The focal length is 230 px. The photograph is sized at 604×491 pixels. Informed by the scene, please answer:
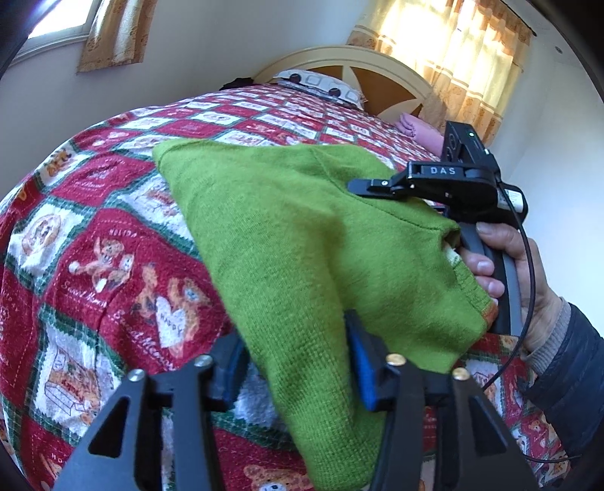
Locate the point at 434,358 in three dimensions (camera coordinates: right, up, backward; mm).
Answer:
(93, -67, -123)

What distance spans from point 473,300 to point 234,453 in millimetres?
192

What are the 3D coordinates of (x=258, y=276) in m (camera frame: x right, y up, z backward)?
(-0.015, -0.008, -0.095)

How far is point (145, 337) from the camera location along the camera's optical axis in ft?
0.337

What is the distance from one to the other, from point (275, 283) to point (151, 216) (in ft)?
0.443

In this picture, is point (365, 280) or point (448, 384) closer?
point (448, 384)

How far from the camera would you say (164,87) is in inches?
39.45

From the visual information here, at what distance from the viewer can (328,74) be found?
131.6 cm

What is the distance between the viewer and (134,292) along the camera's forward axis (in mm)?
114

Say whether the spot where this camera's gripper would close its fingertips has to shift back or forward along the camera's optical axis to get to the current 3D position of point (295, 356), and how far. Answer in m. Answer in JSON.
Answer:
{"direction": "back", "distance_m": 0.049}

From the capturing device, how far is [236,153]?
18.9cm

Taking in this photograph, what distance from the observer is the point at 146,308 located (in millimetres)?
112

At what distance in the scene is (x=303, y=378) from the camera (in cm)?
8.0

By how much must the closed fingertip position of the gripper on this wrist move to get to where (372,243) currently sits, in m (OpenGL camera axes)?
(0.052, 0.045, -0.019)

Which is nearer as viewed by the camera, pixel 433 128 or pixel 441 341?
pixel 441 341

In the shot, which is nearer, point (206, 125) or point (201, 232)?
point (201, 232)

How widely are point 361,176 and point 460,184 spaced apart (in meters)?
0.095

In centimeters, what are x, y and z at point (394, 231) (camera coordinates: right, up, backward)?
(7.2, 2.0, -15.8)

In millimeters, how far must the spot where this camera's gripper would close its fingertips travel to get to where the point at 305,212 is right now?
62

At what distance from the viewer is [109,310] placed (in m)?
0.100

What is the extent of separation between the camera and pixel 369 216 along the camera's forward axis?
16.4cm

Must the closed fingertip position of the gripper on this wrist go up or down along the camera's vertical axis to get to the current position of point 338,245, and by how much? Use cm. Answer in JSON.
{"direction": "up", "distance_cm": 4.3}

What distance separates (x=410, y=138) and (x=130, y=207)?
1.486 metres

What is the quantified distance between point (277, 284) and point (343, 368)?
43mm

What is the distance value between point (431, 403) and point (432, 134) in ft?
5.223

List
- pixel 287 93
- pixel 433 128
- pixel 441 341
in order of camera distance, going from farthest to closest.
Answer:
pixel 433 128 > pixel 287 93 > pixel 441 341

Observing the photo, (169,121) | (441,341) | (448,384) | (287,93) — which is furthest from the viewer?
(287,93)
